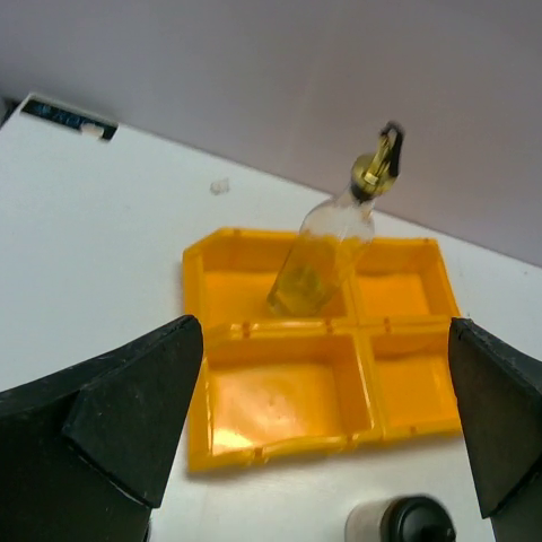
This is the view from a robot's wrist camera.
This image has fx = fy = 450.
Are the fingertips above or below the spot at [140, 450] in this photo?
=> In the photo, the fingertips are above the spot at [140, 450].
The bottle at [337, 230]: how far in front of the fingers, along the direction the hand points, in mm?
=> I'd say 204 millimeters.
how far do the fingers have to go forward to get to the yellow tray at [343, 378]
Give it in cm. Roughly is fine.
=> The yellow tray at [343, 378]: 14 centimeters.
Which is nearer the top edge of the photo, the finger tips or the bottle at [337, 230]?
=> The bottle at [337, 230] is nearer the top of the photo than the finger tips.
